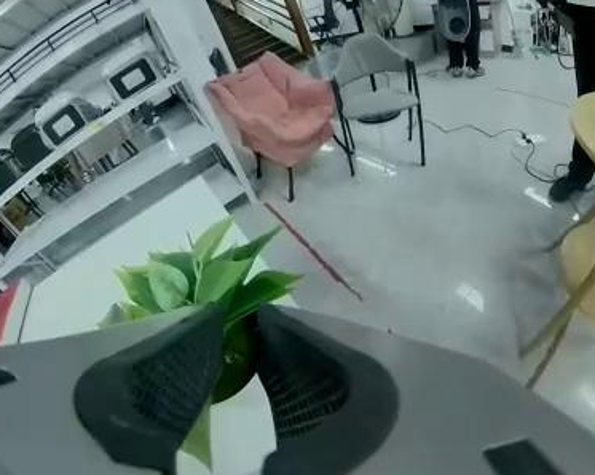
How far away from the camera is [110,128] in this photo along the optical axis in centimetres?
204.9

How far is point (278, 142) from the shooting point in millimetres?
1373

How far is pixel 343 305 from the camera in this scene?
112.4cm

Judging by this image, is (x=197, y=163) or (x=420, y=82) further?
(x=420, y=82)

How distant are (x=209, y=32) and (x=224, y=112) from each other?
225.8cm

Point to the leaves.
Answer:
(198, 276)

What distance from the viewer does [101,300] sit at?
15.39 inches

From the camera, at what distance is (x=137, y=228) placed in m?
0.518

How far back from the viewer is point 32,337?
346 millimetres

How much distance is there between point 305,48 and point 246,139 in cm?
321.8

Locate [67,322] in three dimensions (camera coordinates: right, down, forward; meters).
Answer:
(-0.464, 0.212, 0.365)

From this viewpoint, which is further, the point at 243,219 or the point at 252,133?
the point at 243,219

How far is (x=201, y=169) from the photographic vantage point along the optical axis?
78.93 inches

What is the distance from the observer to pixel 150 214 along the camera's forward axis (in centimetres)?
54.3

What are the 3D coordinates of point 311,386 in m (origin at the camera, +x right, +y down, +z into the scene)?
(0.007, 0.057, 0.089)

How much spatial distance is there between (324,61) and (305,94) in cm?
284.6

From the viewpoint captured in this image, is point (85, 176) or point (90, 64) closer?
point (90, 64)

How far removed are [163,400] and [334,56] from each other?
4.796 m
